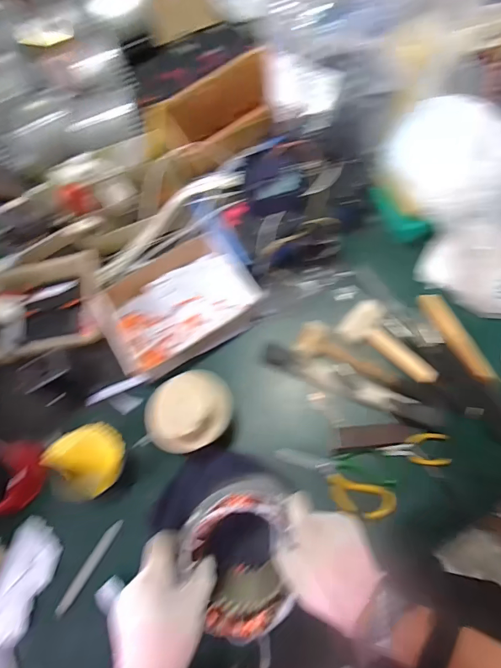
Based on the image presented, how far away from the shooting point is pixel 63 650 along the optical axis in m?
0.658

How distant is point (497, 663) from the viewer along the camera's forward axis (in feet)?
0.996

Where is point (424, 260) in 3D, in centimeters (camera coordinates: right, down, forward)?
(33.2, -14.2, 69.8)

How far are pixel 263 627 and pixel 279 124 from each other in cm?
70.2

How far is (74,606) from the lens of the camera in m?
0.671

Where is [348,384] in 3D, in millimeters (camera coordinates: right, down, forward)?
(173, 85, 663)

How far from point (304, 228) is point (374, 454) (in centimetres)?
39.9

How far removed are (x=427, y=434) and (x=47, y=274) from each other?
29.66 inches

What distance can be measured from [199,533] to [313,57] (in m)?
0.701

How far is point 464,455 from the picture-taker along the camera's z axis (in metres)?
0.632

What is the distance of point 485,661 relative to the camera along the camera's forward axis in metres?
0.308

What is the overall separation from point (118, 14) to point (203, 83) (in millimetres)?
465

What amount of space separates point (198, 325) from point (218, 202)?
233 millimetres

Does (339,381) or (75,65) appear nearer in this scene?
(339,381)

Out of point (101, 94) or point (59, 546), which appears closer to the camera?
point (59, 546)

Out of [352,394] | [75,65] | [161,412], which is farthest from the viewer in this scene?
[75,65]

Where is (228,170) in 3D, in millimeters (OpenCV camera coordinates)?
(-36, -314, 732)

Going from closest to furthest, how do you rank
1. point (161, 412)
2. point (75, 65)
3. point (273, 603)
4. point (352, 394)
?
point (273, 603), point (161, 412), point (352, 394), point (75, 65)

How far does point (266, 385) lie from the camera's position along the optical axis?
2.422ft

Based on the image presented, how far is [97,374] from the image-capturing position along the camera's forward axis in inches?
31.19

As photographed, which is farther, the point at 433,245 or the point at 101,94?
the point at 101,94

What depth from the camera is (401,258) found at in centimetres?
72.5

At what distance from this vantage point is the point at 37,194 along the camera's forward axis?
0.829 meters
